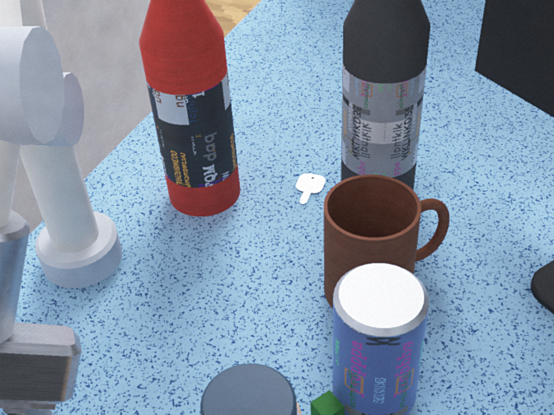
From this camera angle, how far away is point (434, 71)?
36.99 inches

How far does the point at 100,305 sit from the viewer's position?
2.254 feet

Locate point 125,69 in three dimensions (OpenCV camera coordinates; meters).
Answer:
(-0.247, -0.225, 1.219)

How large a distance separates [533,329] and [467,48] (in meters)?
0.45

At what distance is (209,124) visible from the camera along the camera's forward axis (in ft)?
2.28

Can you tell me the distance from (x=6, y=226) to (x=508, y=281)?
0.46 metres

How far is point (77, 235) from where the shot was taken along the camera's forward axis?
677mm

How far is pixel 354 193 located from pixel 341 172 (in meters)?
0.12

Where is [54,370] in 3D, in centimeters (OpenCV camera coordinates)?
(-12.5, 9.2, 42.1)

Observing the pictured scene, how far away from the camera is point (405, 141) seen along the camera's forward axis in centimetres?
71.2

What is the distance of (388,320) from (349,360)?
0.05 meters

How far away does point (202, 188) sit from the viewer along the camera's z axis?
74.1 centimetres

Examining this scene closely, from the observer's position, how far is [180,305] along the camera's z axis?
0.68m

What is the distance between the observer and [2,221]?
391 millimetres

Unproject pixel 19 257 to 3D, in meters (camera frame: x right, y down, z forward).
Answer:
(-0.137, 0.026, 0.395)

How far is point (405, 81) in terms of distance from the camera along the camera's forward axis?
664mm
